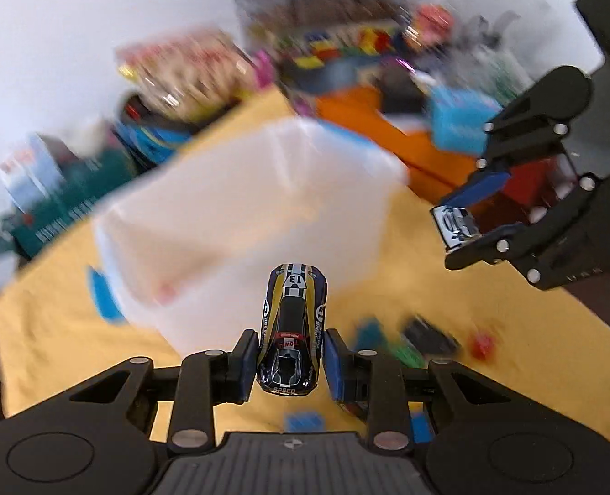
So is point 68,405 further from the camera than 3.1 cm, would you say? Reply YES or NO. YES.
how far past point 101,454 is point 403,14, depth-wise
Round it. Approx. 49 cm.
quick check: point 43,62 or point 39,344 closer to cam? Point 39,344.
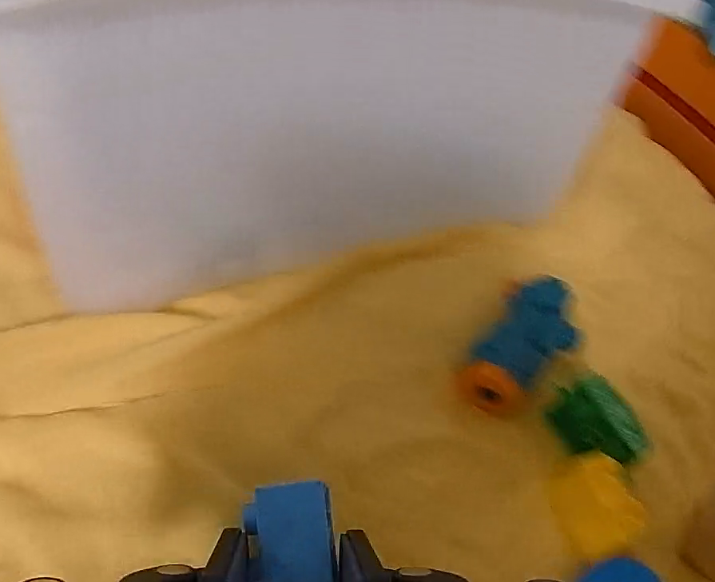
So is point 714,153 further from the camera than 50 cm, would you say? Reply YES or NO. NO.
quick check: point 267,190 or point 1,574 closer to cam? Point 1,574.
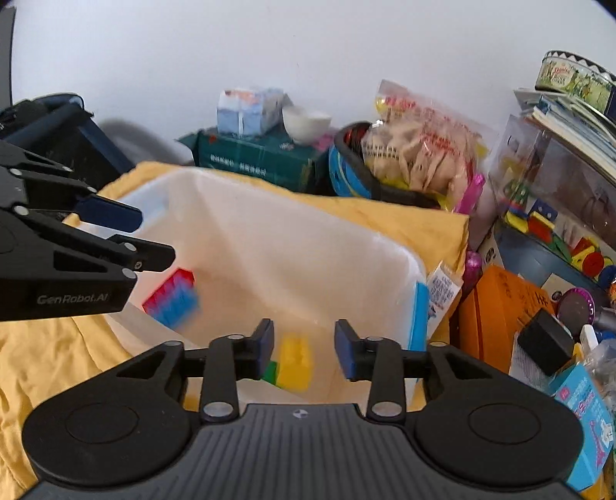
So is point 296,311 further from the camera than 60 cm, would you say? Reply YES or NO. NO.
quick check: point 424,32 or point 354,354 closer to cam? Point 354,354.
